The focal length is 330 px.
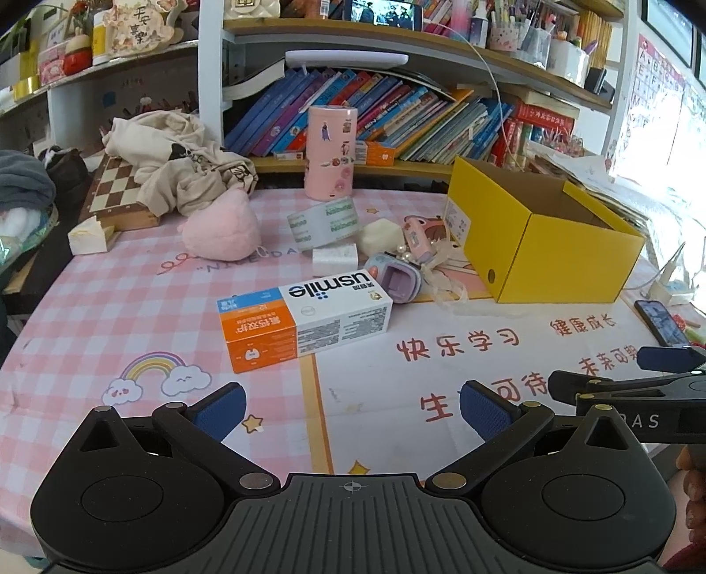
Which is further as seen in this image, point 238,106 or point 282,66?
point 238,106

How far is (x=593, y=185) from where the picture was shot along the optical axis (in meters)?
0.508

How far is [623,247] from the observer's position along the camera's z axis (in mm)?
328

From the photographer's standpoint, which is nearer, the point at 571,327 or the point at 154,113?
the point at 571,327

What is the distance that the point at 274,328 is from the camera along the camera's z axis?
9.87 inches

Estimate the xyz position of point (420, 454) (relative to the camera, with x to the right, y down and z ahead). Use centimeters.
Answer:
(4.8, 10.8, 22.0)

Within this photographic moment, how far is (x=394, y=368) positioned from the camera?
28.1 centimetres

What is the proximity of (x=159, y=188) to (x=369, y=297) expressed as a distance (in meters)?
0.367

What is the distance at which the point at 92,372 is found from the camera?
9.22 inches

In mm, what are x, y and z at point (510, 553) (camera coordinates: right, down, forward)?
(25, 41, 38)

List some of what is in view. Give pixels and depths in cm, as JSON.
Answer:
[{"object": "chessboard", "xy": [117, 190], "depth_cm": 41.3}, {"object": "pink checked tablecloth", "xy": [110, 309], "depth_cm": 30.0}]

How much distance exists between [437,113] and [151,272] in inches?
24.88

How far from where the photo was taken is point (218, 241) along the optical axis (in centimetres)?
34.9

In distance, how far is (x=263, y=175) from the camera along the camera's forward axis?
636 mm

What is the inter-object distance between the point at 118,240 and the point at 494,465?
0.550 metres

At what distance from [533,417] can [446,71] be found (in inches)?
34.02

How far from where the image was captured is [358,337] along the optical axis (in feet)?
0.991

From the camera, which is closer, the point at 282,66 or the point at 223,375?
the point at 223,375
